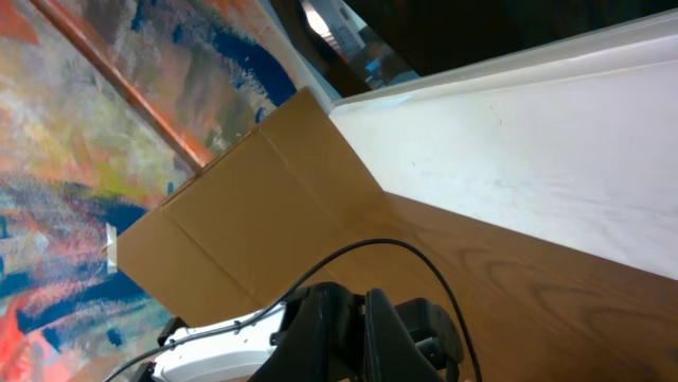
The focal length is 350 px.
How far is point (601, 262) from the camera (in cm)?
58.0
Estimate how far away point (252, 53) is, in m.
1.075
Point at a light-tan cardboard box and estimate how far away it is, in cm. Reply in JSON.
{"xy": [215, 253], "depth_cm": 112.6}
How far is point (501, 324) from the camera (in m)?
0.608
